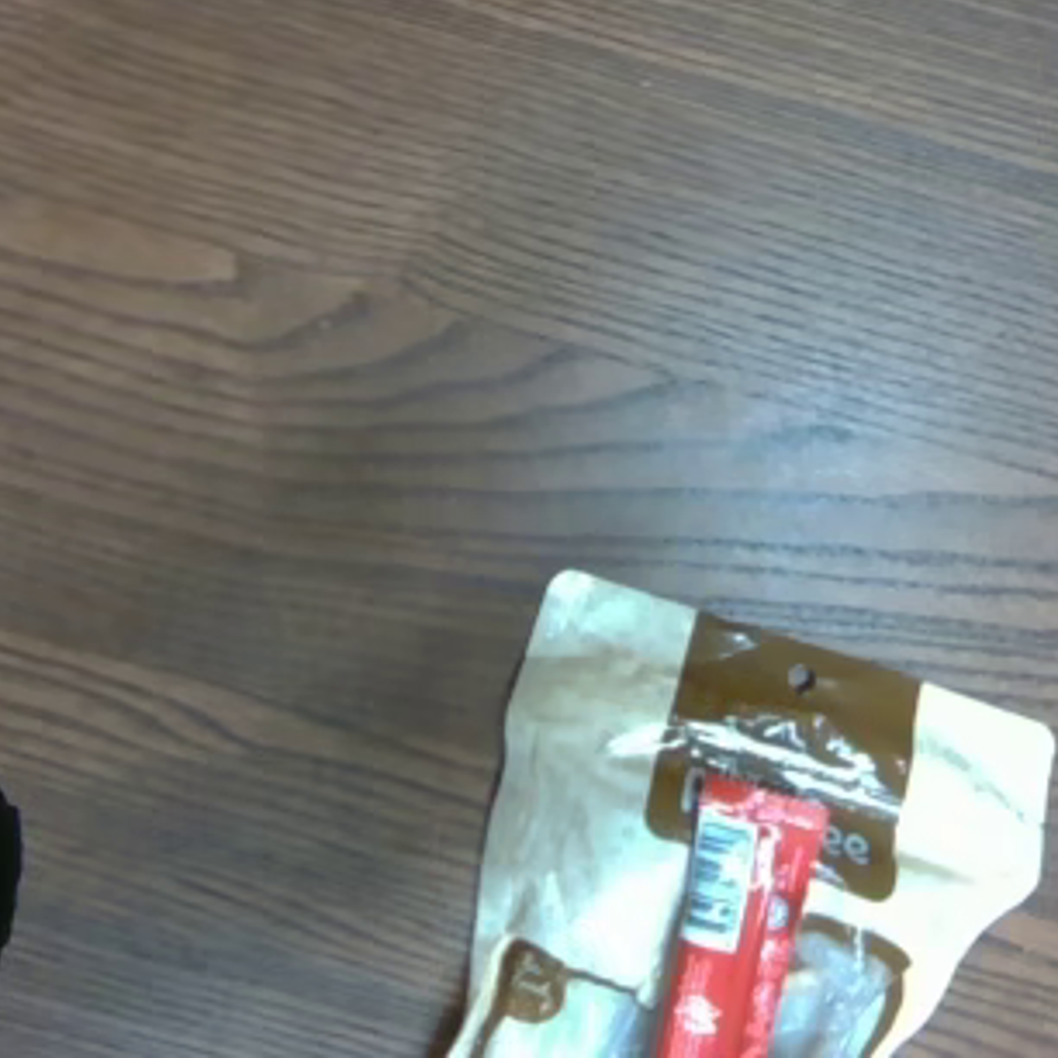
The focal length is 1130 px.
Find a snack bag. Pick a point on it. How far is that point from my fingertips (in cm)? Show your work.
Where the fingertips would meet: at (591, 836), depth: about 9.5 cm
Snack bag: at (669, 696), depth: about 31.8 cm
Forward = object depth - fingertip depth = 31.8 - 9.5 = 22.3 cm
Right of the fingertips: about 2.0 cm
Down from the fingertips: about 3.9 cm
Total distance = sqrt(forward^2 + right^2 + down^2) = sqrt(22.3^2 + 2.0^2 + 3.9^2) = 22.7 cm
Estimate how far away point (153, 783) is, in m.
0.33
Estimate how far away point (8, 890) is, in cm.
9.4
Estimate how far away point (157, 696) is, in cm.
32.7
